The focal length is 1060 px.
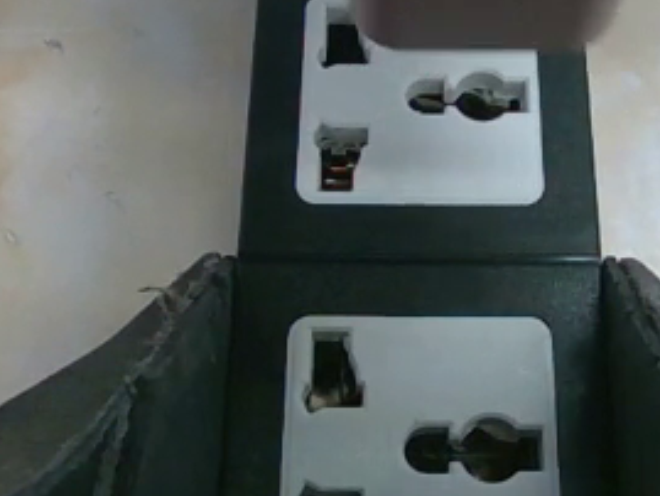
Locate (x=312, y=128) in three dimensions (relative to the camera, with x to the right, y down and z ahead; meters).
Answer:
(-0.002, -0.017, 0.148)

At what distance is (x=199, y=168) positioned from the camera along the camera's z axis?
181 mm

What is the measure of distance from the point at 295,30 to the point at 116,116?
45 millimetres

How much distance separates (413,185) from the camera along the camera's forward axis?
5.66 inches

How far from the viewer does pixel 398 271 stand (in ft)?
0.46

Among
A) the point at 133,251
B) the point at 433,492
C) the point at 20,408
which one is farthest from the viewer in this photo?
the point at 133,251

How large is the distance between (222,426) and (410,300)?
0.03 m

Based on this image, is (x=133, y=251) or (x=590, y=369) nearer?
(x=590, y=369)

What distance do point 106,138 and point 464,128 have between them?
68 millimetres

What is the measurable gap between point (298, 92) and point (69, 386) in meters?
0.06

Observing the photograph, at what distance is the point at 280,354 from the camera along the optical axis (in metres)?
0.14

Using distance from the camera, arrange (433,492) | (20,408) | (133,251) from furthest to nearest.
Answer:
(133,251) > (433,492) > (20,408)

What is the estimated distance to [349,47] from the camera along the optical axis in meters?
0.15

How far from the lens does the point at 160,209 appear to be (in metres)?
0.18

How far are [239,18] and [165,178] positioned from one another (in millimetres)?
33

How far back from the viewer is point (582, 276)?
0.14 meters

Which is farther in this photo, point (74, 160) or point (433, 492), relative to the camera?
point (74, 160)

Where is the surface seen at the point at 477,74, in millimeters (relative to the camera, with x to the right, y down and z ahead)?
(21, -25, 150)

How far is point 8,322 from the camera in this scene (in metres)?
0.17

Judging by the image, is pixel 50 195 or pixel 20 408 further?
pixel 50 195

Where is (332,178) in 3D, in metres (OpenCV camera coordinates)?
(0.001, -0.010, 0.147)

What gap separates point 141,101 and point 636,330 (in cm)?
9.9

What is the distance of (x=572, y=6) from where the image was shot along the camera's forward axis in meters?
0.09
